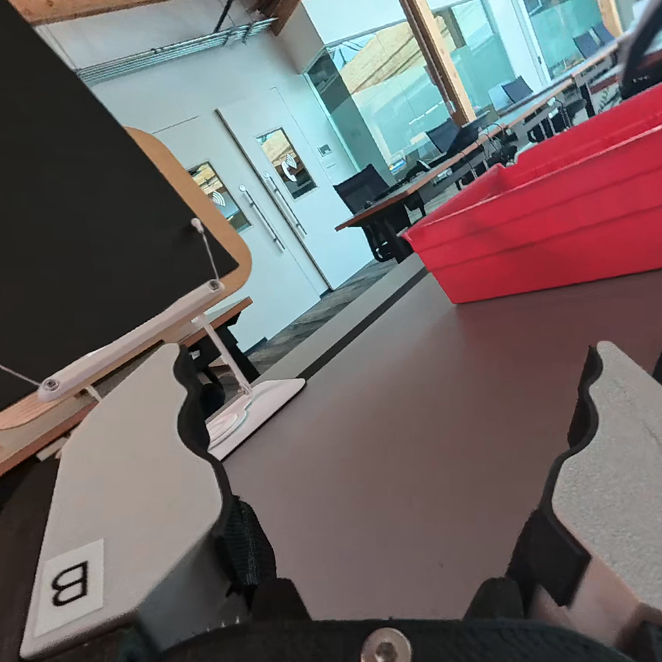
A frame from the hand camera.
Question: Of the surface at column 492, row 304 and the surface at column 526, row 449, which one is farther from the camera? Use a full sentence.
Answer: Out of the surface at column 526, row 449 and the surface at column 492, row 304, the one further from the camera is the surface at column 492, row 304.

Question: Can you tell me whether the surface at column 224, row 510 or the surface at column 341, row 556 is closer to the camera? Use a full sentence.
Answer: Between the surface at column 224, row 510 and the surface at column 341, row 556, the one that comes first in depth is the surface at column 224, row 510.

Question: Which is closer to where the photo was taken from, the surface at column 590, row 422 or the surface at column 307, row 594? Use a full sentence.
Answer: For the surface at column 590, row 422 versus the surface at column 307, row 594, closer to the camera is the surface at column 590, row 422.

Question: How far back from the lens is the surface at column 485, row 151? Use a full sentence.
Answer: The range from the camera to the surface at column 485, row 151 is 286.4 centimeters.

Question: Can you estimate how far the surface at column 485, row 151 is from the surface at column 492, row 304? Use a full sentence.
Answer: The vector from the surface at column 492, row 304 to the surface at column 485, row 151 has a length of 284.2 centimeters.

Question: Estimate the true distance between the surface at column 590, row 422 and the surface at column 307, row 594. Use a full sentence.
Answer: As the crow flies, the surface at column 590, row 422 to the surface at column 307, row 594 is 20.4 centimeters.

